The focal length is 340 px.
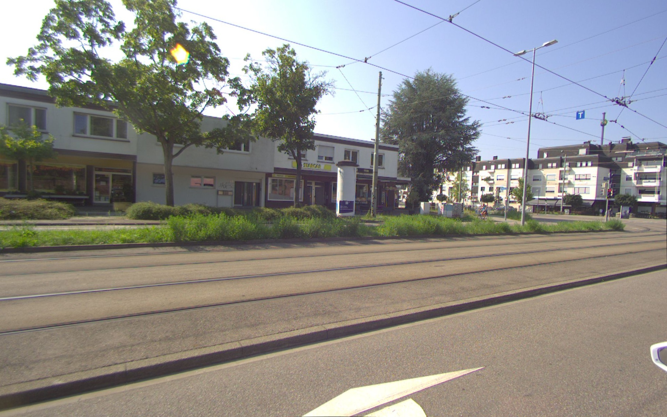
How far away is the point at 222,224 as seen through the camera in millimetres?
10070

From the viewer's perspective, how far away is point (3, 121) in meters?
20.1

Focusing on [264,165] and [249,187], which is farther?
[249,187]

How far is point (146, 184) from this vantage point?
84.6ft

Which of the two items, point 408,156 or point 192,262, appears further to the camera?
point 408,156

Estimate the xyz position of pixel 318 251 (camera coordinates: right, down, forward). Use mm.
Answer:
(-478, 1047, 9274)

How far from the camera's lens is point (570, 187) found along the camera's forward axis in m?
76.7

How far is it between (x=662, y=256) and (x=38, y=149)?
93.5ft

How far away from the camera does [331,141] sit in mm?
32061

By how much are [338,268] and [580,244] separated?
11824 mm

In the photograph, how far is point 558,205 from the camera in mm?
72390

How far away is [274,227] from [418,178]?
37845 mm

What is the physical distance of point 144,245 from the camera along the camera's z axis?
870cm

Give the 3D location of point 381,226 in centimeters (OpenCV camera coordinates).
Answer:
(188, 59, 1400)

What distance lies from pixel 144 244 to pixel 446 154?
43.0 m

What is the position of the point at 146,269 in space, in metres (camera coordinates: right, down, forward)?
(-3.51, 1.04, 6.34)

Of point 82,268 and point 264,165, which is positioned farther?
point 264,165

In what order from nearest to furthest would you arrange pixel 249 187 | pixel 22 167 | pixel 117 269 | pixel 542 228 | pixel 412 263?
pixel 117 269, pixel 412 263, pixel 542 228, pixel 22 167, pixel 249 187

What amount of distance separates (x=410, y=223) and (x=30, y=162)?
80.7 ft

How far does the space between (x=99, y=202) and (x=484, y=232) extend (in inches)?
978

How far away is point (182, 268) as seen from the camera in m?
6.55

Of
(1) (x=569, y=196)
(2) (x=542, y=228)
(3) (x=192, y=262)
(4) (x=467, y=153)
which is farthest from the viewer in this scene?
(1) (x=569, y=196)

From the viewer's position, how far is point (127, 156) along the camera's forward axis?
23448 mm
